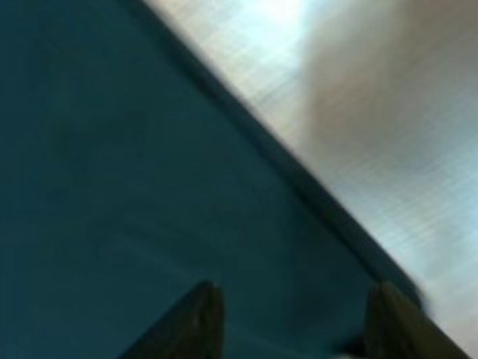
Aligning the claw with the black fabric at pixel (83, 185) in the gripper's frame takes 9.0cm left and 2.2cm down.
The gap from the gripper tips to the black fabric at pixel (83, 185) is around 12.8cm.
